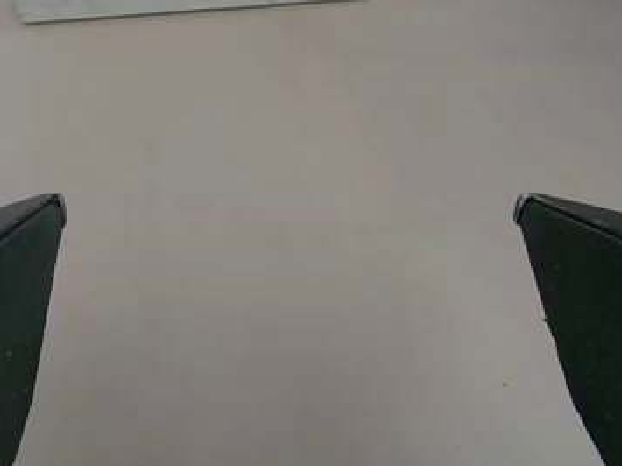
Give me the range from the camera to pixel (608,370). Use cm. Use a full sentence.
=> Along the camera's viewing axis, pixel (608,370) is 8.7 cm out.
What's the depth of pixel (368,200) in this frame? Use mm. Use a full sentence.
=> Seen from the camera, pixel (368,200) lies at a depth of 248 mm.
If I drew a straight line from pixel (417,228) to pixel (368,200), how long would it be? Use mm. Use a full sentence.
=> Taking depth into account, pixel (417,228) and pixel (368,200) are 20 mm apart.
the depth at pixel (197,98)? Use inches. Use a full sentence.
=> The z-distance from the camera to pixel (197,98) is 11.0 in.
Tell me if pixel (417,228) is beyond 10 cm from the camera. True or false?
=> true
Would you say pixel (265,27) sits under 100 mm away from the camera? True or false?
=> false
